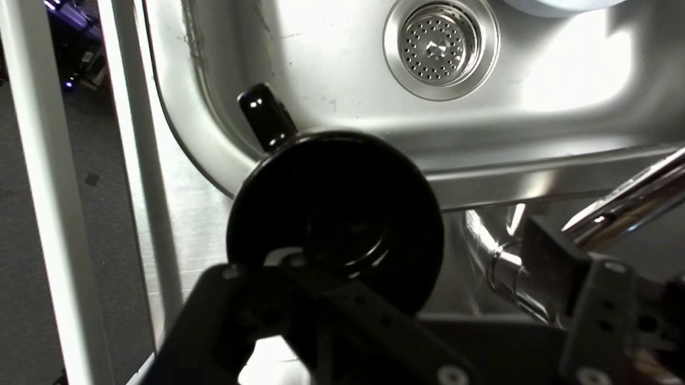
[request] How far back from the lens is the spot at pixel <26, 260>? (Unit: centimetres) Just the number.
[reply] 115.5
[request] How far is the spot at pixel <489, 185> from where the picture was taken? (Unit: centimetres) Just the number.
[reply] 28.2
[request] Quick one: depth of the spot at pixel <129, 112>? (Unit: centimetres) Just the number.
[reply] 28.4
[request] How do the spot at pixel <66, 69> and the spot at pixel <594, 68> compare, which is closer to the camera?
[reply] spot at pixel <594, 68>
